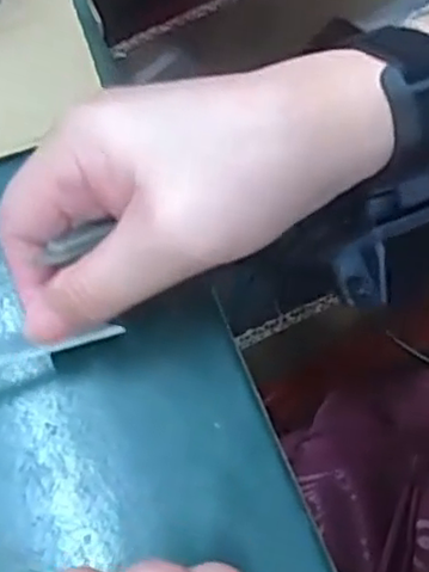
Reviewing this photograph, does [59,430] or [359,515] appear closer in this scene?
[59,430]

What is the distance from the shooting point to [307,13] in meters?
0.568

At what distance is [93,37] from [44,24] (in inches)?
0.89

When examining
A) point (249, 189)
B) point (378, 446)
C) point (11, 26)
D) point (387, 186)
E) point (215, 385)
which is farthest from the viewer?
point (378, 446)

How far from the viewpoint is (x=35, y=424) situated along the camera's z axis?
29.7 cm

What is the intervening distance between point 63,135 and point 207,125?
0.046m

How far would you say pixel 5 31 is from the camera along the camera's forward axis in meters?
0.354

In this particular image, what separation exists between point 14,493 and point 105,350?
62 millimetres

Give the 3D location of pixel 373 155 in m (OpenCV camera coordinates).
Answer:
(0.050, -0.041, 0.256)

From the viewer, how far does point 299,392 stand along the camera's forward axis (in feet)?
2.204

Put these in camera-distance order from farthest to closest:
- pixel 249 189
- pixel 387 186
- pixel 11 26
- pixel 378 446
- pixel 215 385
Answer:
1. pixel 378 446
2. pixel 11 26
3. pixel 215 385
4. pixel 387 186
5. pixel 249 189

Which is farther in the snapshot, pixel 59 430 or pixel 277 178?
pixel 59 430

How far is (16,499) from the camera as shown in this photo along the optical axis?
286 millimetres

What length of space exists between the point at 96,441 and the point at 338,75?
155 mm

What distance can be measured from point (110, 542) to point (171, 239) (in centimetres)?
11.3

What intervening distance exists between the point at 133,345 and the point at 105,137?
0.089 metres

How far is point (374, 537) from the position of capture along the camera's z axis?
0.380 m

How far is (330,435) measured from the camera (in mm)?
405

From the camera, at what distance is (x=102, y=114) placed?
0.252 meters

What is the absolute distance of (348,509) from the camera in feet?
1.263

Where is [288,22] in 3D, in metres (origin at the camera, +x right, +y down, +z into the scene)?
(0.052, -0.185, 0.564)

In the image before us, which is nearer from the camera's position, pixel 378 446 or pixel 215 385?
pixel 215 385

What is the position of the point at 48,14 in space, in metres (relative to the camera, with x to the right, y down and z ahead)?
(-0.075, -0.123, 0.358)
